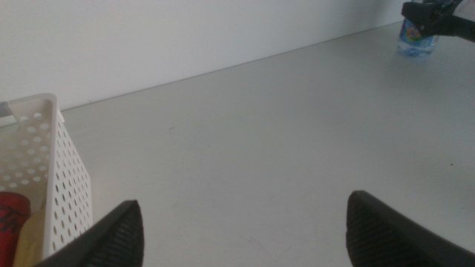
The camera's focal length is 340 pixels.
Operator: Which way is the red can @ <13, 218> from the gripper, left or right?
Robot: left
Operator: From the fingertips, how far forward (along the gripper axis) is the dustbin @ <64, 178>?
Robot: 21.7 centimetres
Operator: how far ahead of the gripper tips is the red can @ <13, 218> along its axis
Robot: 22.2 centimetres
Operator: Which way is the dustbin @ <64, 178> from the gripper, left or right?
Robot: left
